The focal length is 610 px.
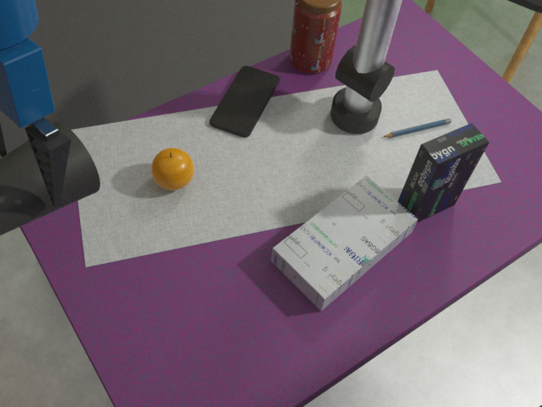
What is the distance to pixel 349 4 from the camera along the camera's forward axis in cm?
232.0

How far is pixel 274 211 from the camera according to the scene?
919 millimetres

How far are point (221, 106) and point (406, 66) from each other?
1.150 feet

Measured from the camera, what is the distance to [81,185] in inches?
19.51

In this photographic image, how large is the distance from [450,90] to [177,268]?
0.578 m

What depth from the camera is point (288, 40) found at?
156.5cm

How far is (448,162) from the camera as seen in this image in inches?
31.45

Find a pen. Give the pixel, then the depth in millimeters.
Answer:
(419, 128), 1014 millimeters

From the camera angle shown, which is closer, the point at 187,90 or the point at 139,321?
the point at 139,321

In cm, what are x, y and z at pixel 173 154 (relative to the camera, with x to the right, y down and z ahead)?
(-14.2, -7.2, 89.4)

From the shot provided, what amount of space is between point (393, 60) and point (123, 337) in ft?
2.229

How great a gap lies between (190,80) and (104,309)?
2.548 ft

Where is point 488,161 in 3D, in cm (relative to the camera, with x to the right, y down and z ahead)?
(35.5, -6.9, 99.4)

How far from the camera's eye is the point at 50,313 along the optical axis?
1.580 m

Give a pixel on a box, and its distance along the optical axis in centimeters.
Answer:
(343, 241), 85.0 centimeters

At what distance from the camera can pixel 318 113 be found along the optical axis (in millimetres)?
1031

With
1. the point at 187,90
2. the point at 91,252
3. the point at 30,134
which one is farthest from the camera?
the point at 187,90

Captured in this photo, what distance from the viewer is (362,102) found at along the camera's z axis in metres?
0.967

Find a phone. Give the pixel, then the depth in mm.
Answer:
[244,101], 1027 mm

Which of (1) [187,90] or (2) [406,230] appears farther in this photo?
(1) [187,90]
